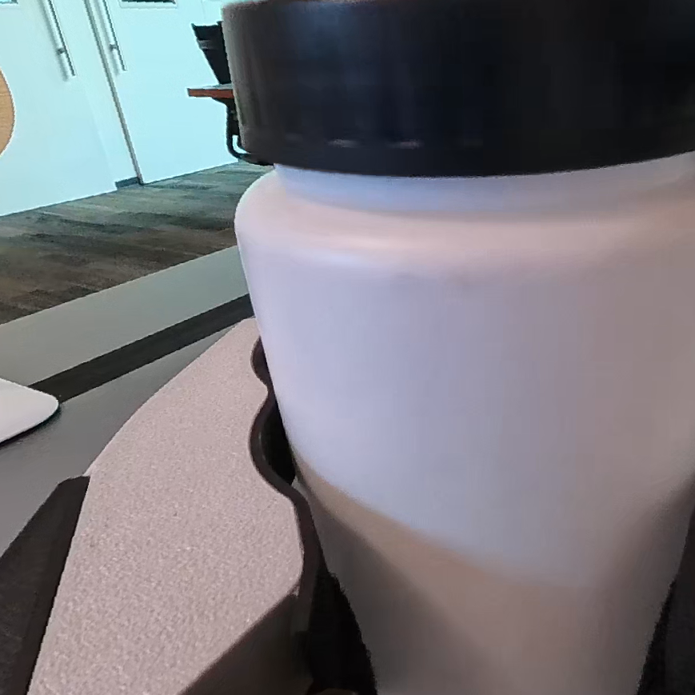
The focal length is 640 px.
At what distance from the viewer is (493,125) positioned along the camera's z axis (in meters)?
0.059

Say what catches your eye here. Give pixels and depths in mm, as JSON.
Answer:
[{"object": "white bottle", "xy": [495, 387], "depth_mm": 68}]

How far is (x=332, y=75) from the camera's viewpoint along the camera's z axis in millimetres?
64

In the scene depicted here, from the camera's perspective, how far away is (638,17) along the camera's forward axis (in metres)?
0.055

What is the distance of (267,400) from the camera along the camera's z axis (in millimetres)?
106

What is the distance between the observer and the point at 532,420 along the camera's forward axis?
2.71 inches

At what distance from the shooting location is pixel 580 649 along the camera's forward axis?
0.084 meters
